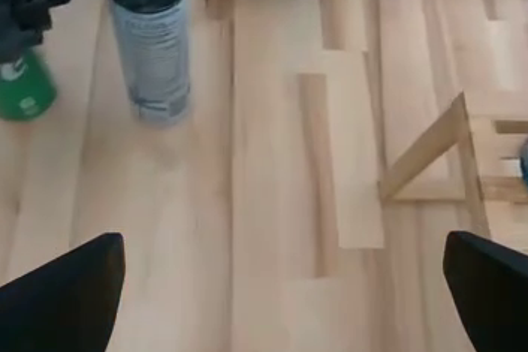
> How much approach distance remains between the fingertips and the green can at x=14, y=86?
The green can at x=14, y=86 is 29.4 cm ahead.
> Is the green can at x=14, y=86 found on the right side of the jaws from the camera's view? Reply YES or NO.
NO.
